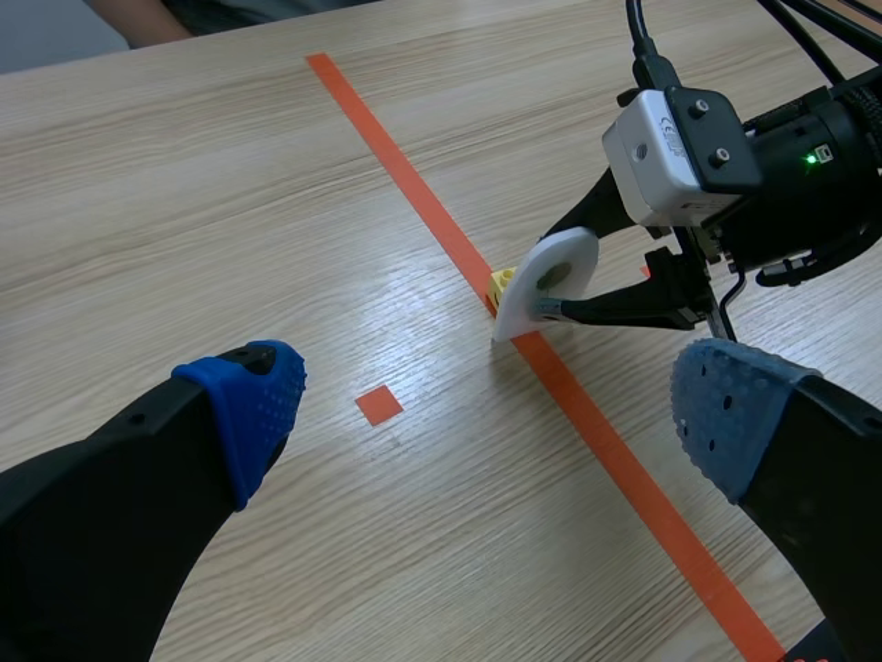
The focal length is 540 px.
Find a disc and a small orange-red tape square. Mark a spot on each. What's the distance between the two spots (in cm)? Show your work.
Disc: at (556, 269), depth ≈ 29.1 cm
Small orange-red tape square: at (378, 406), depth ≈ 30.4 cm
Difference in the image plane ≈ 12.2 cm
Depth difference = 30.4 − 29.1 = 1.3 cm
Straight-line distance = √(difference in the image plane² + depth difference²) = √(12.2² + 1.3²) = 12.3 cm
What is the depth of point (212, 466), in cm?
9.0
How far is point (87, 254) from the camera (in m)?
0.340
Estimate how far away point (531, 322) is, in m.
0.322
